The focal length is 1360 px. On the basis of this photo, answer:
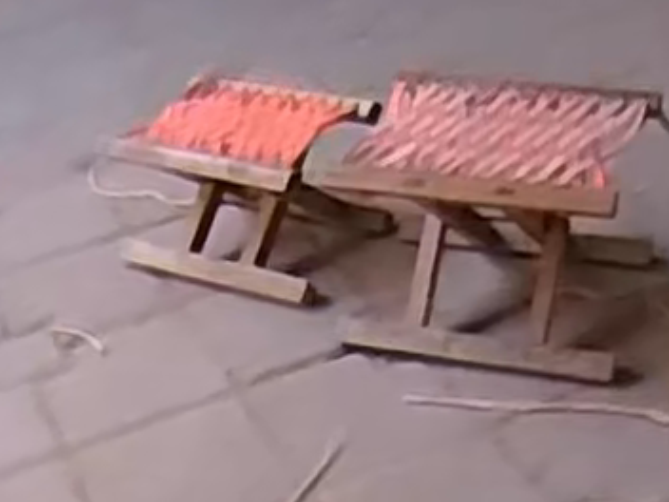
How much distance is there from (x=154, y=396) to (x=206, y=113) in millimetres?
415

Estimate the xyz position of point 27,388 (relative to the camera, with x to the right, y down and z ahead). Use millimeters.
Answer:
(-361, 162, 1602)

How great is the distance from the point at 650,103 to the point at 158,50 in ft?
3.770

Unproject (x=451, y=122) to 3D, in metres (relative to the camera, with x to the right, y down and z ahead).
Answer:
(0.135, -0.148, 1.563)

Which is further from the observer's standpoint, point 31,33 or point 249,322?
point 31,33

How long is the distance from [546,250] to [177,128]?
497 mm

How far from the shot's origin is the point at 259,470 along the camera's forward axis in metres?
1.419

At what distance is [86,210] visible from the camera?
1.969 metres

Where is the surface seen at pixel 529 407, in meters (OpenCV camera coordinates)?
(0.212, 0.171, 1.472)

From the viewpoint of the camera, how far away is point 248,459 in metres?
1.434

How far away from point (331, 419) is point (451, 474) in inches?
6.53

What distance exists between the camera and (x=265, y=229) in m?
1.748

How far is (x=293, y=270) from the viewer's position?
1731 millimetres

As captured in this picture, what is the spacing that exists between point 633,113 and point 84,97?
3.572 feet

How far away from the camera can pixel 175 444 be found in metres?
1.471

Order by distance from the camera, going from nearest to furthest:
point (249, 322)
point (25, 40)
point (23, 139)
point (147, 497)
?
point (147, 497), point (249, 322), point (23, 139), point (25, 40)

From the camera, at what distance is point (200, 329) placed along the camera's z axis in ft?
5.437

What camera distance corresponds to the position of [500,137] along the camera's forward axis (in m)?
1.527

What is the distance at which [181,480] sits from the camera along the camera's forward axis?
4.631 feet

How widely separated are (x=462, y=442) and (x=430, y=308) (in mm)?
228

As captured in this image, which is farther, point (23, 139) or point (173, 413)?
point (23, 139)

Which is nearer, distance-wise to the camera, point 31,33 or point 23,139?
point 23,139

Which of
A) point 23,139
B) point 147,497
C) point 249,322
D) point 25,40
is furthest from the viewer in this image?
point 25,40
